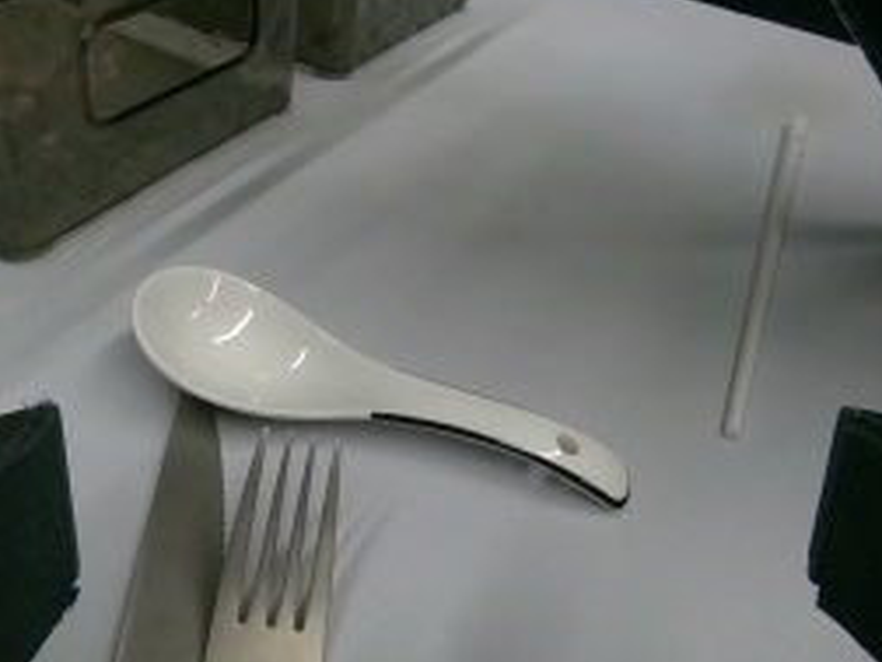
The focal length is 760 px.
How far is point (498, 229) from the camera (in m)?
0.281
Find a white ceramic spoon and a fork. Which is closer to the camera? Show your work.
White ceramic spoon: pixel (232, 345), depth ≈ 20.4 cm
Fork: pixel (267, 628), depth ≈ 15.8 cm
Comparison: 15.8 < 20.4
Closer: fork
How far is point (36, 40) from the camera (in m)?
0.198
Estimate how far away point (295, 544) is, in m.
0.172
